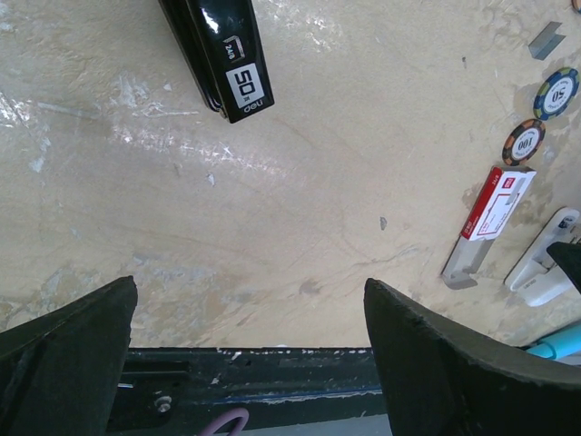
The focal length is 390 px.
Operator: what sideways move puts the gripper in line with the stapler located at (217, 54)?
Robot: Probably 1.3 cm to the left.
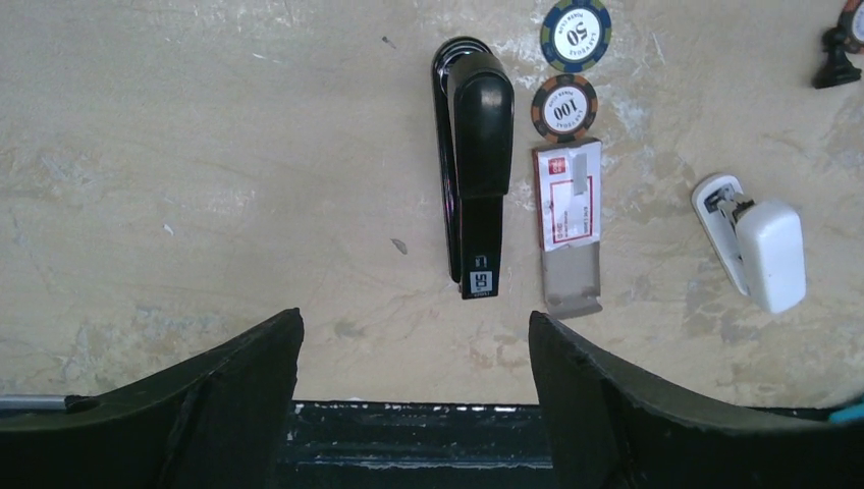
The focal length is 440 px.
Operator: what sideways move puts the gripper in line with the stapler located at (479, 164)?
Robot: Probably 2.8 cm to the right.
